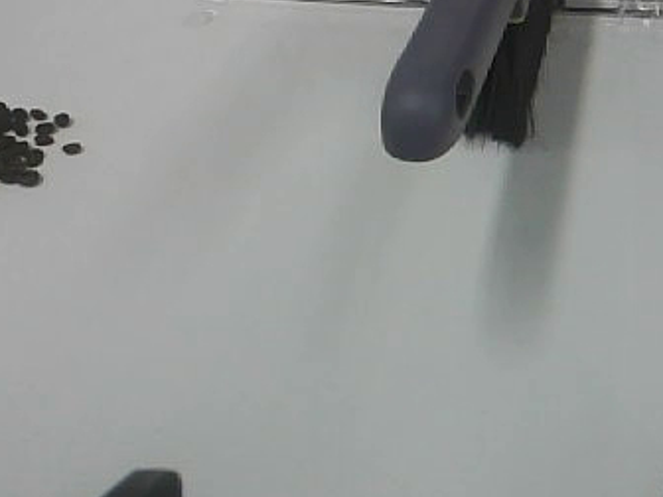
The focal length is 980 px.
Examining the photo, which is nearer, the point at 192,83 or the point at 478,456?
the point at 478,456

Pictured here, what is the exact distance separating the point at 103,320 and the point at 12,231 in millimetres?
76

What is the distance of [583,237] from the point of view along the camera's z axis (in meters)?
0.450

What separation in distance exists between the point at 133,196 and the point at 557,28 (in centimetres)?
25.4

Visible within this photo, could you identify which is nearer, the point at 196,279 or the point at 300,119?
the point at 196,279

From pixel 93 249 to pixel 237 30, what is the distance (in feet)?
0.573

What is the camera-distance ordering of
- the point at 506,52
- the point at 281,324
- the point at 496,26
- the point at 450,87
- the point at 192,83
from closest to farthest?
the point at 450,87 < the point at 496,26 < the point at 281,324 < the point at 506,52 < the point at 192,83

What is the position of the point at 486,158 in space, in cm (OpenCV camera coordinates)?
(7.8, -4.5, 49.2)

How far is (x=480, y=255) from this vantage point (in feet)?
1.473

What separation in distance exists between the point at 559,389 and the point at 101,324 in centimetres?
20.0

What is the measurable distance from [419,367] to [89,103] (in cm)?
24.7

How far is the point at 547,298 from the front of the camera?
0.429m

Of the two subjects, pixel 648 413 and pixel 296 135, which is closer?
pixel 648 413

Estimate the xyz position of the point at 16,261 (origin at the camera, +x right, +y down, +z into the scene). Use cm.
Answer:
(-14.4, 0.6, 47.3)

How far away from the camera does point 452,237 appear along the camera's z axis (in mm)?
458

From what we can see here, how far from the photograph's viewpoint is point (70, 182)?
50.6 centimetres

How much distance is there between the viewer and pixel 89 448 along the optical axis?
40.2cm

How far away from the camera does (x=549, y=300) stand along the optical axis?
0.428 m

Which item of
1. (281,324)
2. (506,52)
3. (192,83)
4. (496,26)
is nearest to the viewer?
(496,26)

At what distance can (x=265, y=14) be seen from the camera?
58.9 centimetres

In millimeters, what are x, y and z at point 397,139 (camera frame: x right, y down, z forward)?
(22, -36, 328)

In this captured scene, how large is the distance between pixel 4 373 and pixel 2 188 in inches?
4.50

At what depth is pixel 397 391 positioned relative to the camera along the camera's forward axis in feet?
1.326
